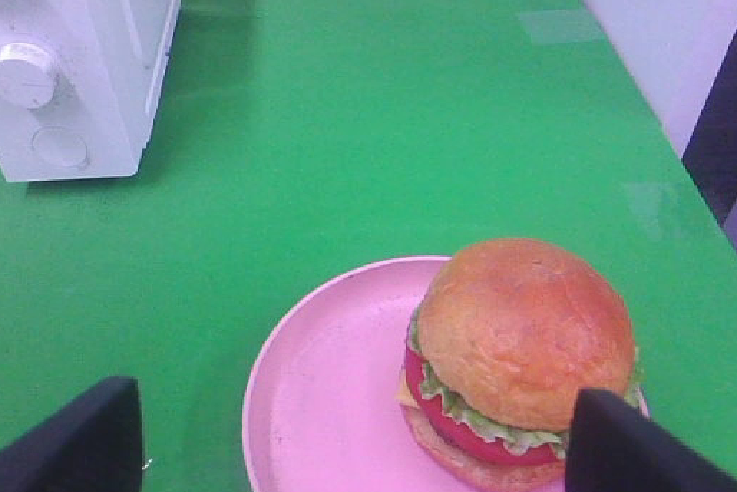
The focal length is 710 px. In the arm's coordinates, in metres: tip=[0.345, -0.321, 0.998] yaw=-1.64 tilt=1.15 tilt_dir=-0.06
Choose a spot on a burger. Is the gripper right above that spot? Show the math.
Burger: pixel (522, 357)
Spot straight below the gripper: below the picture
Error right in the picture ≈ 0.065 m
Error up in the picture ≈ 0.103 m
Picture right, in the arm's axes = (cos(yaw), sin(yaw)) = (cos(-1.64), sin(-1.64)) = (-0.069, -0.998)
Picture up, in the arm's axes = (-sin(yaw), cos(yaw)) = (0.998, -0.069)
Move = error right · picture right + error up · picture up = 0.065 · (-0.069, -0.998) + 0.103 · (0.998, -0.069) = (0.098, -0.072) m
Goal = tip + move = (0.345, -0.321) + (0.098, -0.072) = (0.443, -0.393) m
Length of the move = √(0.098² + (-0.072)²) = 0.122 m
Lined up (within 0.02 m)? 0.122 ≥ 0.02, so no
